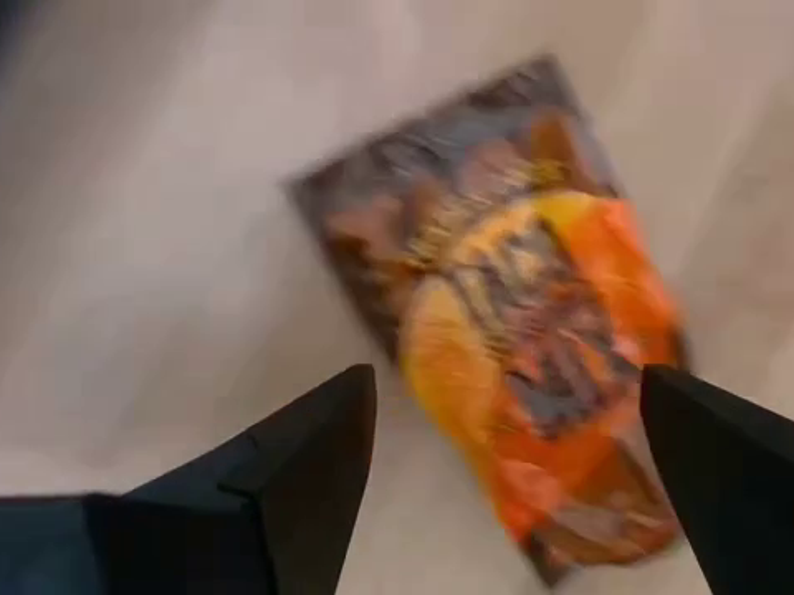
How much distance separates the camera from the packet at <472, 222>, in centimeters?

14.1cm

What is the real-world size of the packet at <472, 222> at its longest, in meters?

0.122m

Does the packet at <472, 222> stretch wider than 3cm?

yep

